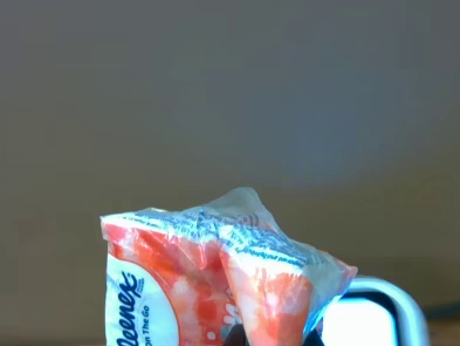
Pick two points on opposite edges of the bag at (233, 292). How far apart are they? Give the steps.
Actual span ≈ 6.8 cm
Opposite edges: (106, 305), (350, 281)
Apparent span = √((350 − 106)² + (305 − 281)²) = 245 px
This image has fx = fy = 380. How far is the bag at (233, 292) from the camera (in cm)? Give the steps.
Depth = focal length × actual span ÷ apparent span = 380 × 6.8 ÷ 245 = 10.5 cm
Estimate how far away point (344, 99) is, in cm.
19.4
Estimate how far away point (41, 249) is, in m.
0.275
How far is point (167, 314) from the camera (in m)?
0.101
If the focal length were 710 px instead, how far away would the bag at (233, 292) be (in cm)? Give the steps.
Depth = focal length × actual span ÷ apparent span = 710 × 6.8 ÷ 245 = 19.7 cm
